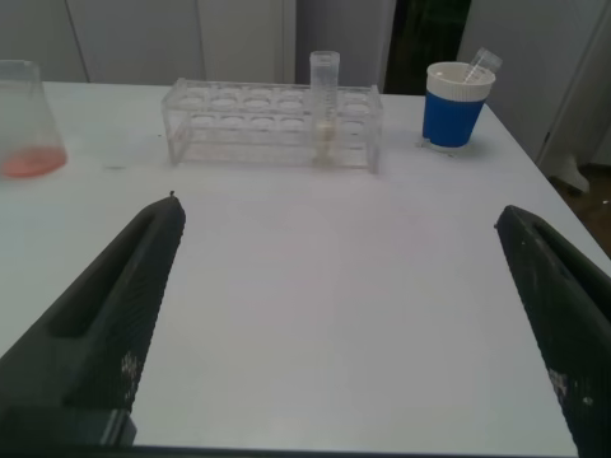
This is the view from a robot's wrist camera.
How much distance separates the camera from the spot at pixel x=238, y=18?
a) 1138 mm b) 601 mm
a)
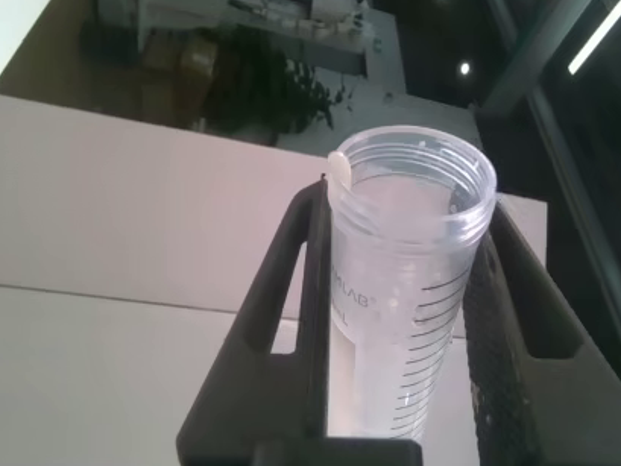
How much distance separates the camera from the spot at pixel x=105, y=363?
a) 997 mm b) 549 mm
a)
